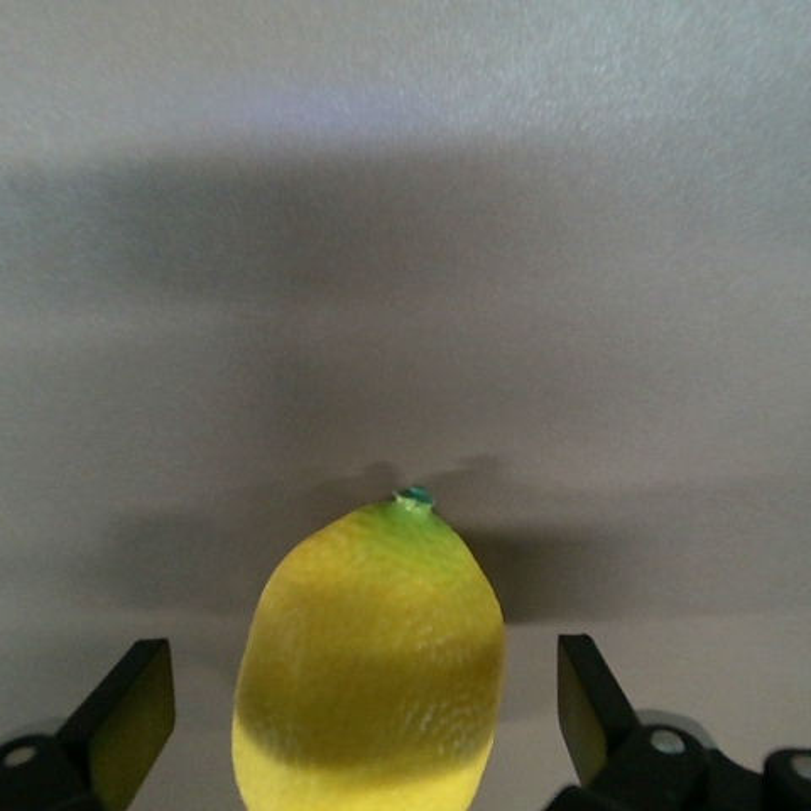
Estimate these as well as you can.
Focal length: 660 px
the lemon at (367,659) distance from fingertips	3.4 cm
